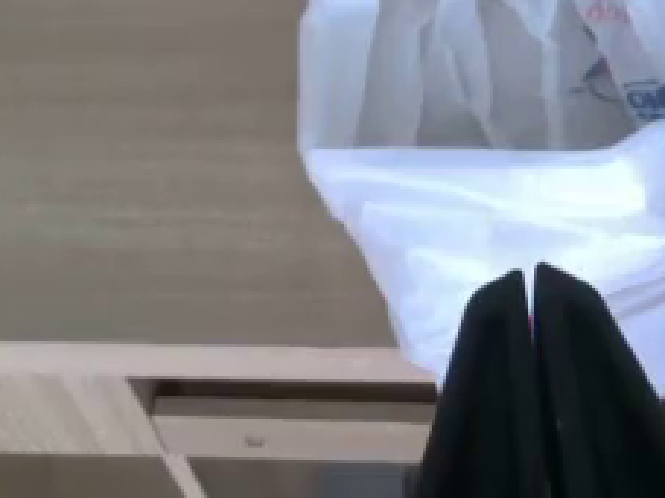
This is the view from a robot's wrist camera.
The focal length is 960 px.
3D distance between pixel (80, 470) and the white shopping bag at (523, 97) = 30 inches
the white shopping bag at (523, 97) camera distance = 21 inches
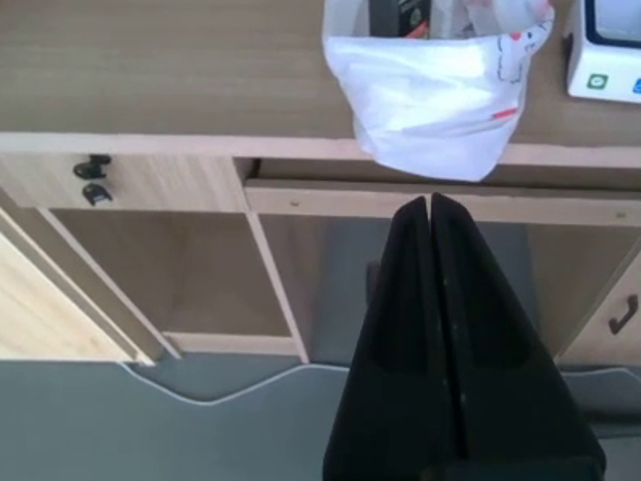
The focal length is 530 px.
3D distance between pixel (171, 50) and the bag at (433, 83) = 13 inches
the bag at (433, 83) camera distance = 17 inches
